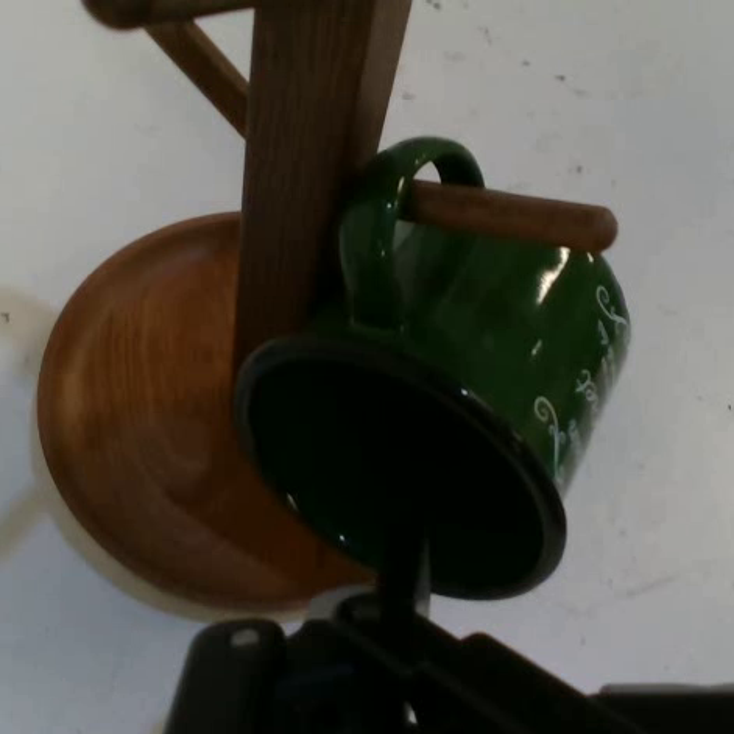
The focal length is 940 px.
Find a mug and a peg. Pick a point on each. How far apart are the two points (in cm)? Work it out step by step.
Mug: pixel (477, 405), depth ≈ 20.3 cm
Peg: pixel (508, 215), depth ≈ 19.3 cm
Offset in the image plane ≈ 4.0 cm
Depth offset = 20.3 - 19.3 = 1.0 cm
Total distance = sqrt(offset in the image plane^2 + depth offset^2) = sqrt(4.0^2 + 1.0^2) = 4.1 cm
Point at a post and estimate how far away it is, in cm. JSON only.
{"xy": [314, 156], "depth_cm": 19.7}
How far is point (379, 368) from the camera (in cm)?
20.8
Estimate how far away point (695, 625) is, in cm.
33.6
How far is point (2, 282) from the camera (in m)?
0.341
